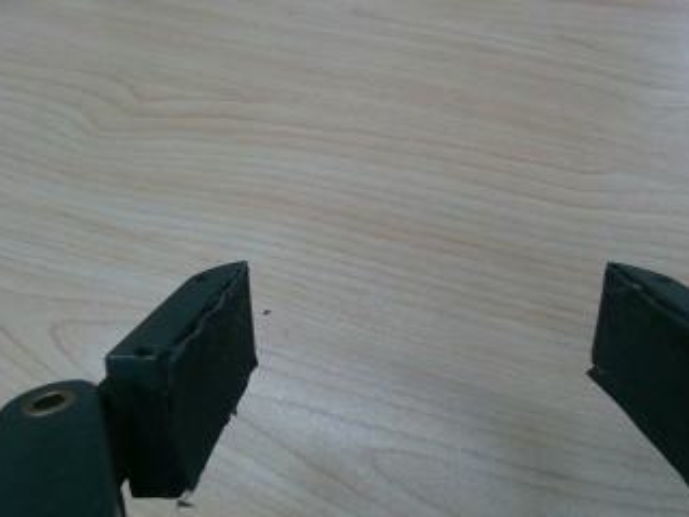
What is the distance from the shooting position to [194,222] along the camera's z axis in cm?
18.6

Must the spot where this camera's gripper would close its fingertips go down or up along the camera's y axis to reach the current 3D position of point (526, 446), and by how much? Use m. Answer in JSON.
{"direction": "down", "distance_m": 0.044}

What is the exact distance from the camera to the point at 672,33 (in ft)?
0.727

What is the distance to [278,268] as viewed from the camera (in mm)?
168

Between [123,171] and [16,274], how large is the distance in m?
0.058

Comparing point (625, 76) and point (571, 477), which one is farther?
point (625, 76)

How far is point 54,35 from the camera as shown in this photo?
0.293 metres

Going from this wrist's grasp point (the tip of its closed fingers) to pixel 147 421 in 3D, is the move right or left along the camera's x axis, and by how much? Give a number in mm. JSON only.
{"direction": "left", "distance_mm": 45}

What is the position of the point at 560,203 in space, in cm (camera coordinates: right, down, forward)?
(8.0, -2.0, 16.8)

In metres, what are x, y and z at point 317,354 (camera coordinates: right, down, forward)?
(-0.008, 0.030, 0.146)

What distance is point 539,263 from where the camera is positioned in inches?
6.06

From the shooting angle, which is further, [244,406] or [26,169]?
[26,169]

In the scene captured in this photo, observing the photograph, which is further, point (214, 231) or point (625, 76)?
point (625, 76)

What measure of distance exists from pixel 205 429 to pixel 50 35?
31.1 centimetres

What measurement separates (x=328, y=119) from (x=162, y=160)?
7.5 cm

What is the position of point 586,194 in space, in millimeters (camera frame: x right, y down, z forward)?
(91, -24, 168)

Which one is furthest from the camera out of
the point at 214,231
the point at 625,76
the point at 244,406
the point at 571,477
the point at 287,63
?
the point at 287,63

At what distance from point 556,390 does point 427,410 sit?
0.037 m

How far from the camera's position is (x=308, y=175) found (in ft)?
0.635

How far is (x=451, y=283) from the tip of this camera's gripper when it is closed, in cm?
4.7

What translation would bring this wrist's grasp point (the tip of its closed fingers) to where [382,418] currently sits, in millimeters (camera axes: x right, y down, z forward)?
(-7, 39, 20)

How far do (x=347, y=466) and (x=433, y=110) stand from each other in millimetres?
152

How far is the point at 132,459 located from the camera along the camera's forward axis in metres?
0.067

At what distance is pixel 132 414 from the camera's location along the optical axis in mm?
66

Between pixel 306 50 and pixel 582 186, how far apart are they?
0.520 feet

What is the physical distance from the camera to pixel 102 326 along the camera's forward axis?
16.3cm

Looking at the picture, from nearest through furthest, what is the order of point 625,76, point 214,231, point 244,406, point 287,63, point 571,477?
point 571,477 → point 244,406 → point 214,231 → point 625,76 → point 287,63
